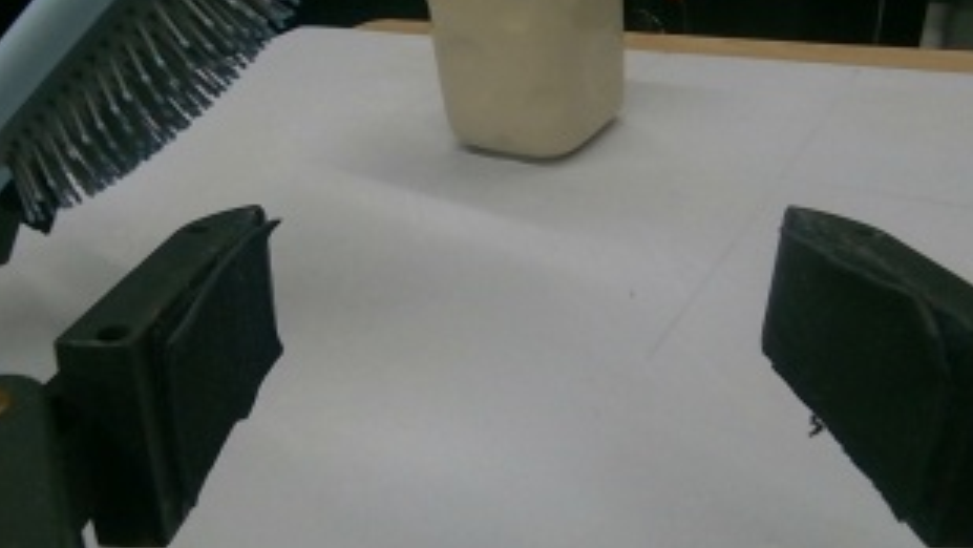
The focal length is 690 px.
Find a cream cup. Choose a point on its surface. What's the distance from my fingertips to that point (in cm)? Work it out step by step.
Where the fingertips would meet: pixel (519, 269), depth ~ 11.2 cm
Cream cup: pixel (524, 29), depth ~ 31.2 cm
Forward = object depth - fingertip depth = 31.2 - 11.2 = 20.0 cm
Right of the fingertips ~ 1.8 cm
Down from the fingertips ~ -9.8 cm
Straight-line distance = sqrt(forward**2 + right**2 + down**2) = sqrt(20.0**2 + 1.8**2 + (-9.8)**2) = 22.3 cm
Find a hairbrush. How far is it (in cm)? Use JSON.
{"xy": [105, 42], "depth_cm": 17.2}
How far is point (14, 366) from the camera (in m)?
0.27
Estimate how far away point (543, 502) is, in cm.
18.1
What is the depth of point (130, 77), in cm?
18.0
